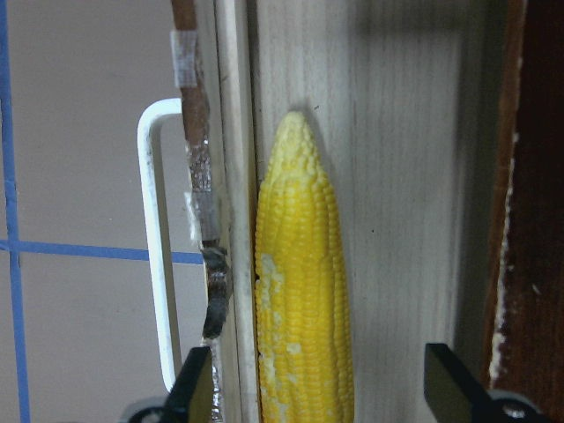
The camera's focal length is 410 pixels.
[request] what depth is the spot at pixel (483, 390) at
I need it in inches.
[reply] Estimated at 4.5 in.
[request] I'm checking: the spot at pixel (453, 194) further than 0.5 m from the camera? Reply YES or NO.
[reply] NO
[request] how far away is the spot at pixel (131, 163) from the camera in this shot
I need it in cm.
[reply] Depth: 36.0 cm.
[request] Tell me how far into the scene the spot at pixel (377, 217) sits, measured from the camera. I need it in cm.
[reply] Close to 22.0 cm.
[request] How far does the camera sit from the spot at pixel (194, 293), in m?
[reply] Roughly 0.378 m from the viewpoint.
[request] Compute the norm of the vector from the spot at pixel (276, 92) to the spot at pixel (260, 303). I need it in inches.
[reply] About 4.2 in apart.
